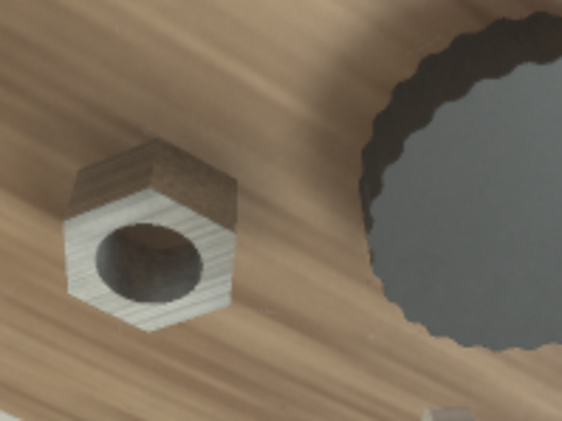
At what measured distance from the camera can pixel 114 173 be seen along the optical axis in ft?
0.42

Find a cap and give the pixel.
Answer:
(535, 182)

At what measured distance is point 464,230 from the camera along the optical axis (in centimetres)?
12.8

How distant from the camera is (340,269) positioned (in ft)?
0.49

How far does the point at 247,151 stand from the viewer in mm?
134

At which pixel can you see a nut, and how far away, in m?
[142,269], 0.141 m

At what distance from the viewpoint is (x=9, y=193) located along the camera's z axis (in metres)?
0.14
